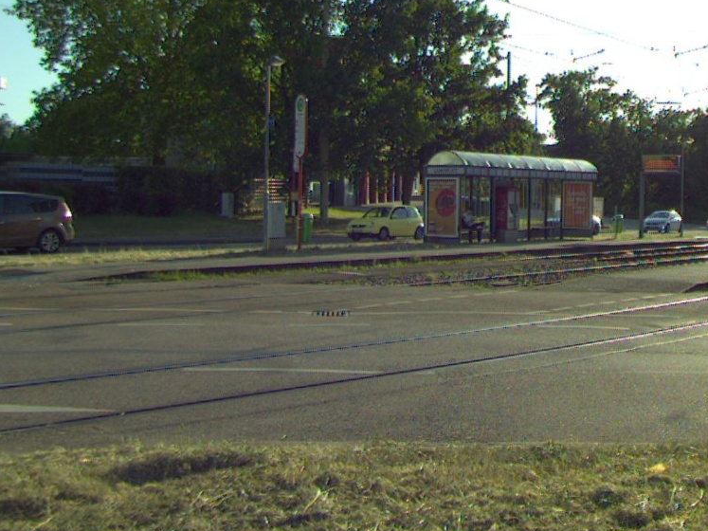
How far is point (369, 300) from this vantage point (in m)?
14.0

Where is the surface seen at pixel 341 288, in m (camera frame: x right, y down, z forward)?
(-0.17, 0.35, 15.39)

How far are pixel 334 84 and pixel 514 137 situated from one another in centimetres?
1308

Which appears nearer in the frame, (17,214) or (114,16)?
(17,214)

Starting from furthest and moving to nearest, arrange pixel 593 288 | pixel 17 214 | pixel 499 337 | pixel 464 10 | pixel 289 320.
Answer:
pixel 464 10 → pixel 17 214 → pixel 593 288 → pixel 289 320 → pixel 499 337

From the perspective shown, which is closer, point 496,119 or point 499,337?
point 499,337

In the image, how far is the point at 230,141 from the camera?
4485cm

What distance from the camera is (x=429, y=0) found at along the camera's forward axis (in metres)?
48.9

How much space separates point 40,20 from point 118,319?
4463 centimetres

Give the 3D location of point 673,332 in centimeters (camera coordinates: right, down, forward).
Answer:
(386, 79, 1100)

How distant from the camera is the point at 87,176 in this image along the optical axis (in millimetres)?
41814

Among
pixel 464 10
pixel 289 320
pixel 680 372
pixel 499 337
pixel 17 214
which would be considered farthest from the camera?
pixel 464 10

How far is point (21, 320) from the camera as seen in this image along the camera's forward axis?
11.7m

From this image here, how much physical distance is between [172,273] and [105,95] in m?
31.5

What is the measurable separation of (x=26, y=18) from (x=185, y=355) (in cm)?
4819

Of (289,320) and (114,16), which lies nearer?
(289,320)

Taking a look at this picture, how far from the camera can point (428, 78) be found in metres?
49.5

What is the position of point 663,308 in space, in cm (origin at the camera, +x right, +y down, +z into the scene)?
(447, 61, 1312)

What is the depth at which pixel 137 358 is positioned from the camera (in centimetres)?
903

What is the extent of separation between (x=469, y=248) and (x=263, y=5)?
21270 mm

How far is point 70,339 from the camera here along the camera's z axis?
1011 centimetres

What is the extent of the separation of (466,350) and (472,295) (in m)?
5.11

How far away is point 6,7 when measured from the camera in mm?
54597
